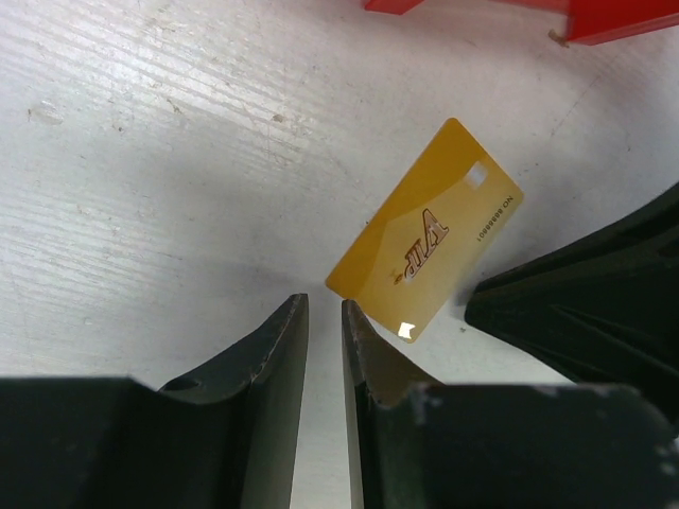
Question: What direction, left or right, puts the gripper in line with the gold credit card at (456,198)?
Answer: right

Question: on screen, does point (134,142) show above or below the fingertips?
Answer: above

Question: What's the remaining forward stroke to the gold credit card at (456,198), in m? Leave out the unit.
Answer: 0.05

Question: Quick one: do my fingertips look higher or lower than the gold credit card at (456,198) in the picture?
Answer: lower

